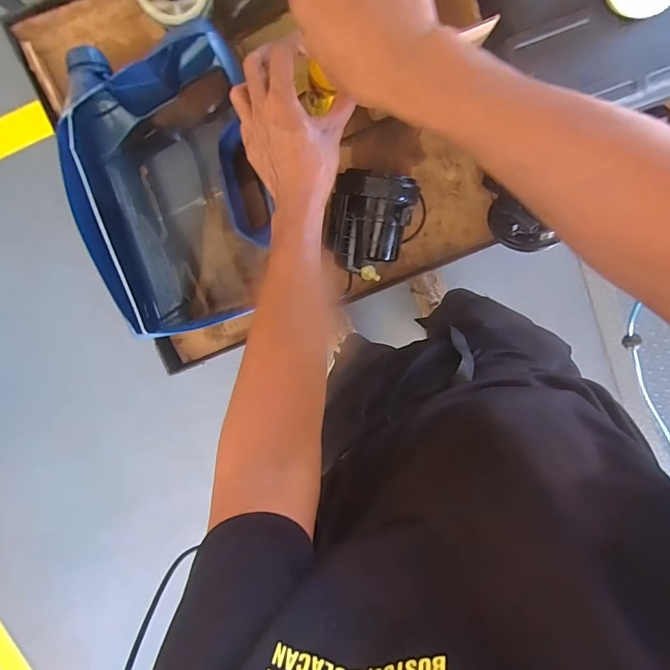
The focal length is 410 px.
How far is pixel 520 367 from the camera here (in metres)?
0.441

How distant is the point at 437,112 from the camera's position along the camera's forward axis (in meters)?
0.268

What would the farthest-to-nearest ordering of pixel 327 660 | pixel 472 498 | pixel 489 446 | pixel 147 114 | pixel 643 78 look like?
pixel 147 114, pixel 643 78, pixel 489 446, pixel 472 498, pixel 327 660

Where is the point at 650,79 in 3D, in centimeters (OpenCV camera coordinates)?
(30.6, -24.8, 39.3)

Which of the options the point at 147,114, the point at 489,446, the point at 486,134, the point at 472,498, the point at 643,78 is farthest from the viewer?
the point at 147,114

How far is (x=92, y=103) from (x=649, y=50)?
59.1 cm

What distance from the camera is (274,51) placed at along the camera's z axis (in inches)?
15.11

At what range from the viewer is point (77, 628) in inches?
63.74

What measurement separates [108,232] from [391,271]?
36.4 centimetres

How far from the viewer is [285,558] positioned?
259 millimetres

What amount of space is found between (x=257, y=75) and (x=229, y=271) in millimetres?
249

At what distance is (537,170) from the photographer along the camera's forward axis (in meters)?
0.245

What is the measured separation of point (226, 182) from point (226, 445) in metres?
0.284

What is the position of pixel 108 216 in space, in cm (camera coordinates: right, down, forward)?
(-28.3, -14.7, 50.5)

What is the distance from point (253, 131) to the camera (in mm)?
401

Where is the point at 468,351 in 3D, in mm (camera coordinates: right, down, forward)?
(153, 19, 465)

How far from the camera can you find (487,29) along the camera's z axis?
0.377 m

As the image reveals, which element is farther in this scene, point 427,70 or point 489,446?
point 489,446

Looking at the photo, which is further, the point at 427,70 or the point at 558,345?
the point at 558,345

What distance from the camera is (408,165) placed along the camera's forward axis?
0.536m

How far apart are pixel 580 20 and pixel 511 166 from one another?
0.259 meters

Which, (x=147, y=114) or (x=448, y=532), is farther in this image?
(x=147, y=114)

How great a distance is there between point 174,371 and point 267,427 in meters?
0.276
